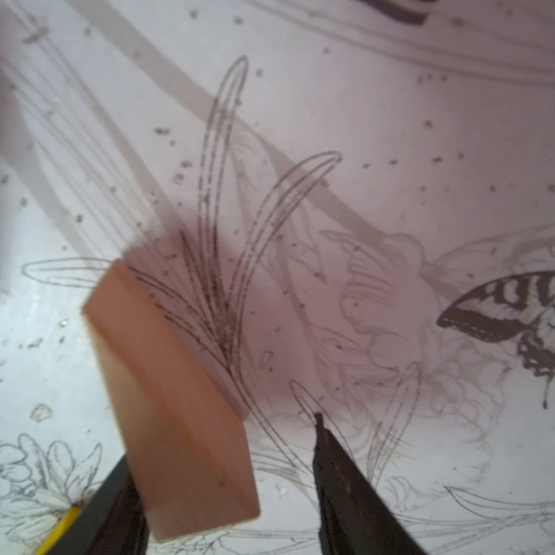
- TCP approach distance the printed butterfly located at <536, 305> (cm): 2.6
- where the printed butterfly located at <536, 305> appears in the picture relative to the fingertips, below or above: above
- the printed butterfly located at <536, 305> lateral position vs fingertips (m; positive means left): -0.099
